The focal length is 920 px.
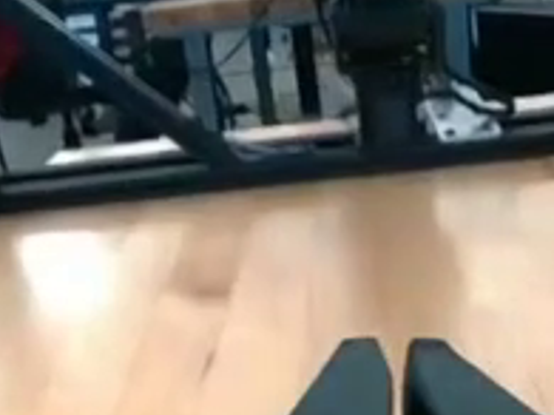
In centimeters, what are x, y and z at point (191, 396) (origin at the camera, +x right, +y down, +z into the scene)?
(-4.3, 9.5, 46.4)

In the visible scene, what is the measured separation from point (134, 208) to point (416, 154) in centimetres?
23.3

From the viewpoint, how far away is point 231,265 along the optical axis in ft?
2.033

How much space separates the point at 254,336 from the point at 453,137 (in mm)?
313

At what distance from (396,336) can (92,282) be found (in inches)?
9.05

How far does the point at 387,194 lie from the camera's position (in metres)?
0.707

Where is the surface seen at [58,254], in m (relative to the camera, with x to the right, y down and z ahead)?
(-0.160, 0.035, 0.684)

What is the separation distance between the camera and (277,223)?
2.248ft

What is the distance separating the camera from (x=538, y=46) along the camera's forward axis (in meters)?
2.864

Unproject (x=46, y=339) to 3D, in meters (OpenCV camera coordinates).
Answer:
(-0.137, 0.079, 0.554)

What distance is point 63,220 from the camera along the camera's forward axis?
0.764 meters

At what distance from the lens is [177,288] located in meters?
0.596

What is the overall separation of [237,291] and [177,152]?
0.257 meters

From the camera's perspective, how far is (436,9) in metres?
0.722

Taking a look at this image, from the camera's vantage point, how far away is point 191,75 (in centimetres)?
205.8

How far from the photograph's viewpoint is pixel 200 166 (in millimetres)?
777

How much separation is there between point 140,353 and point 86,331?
0.179ft
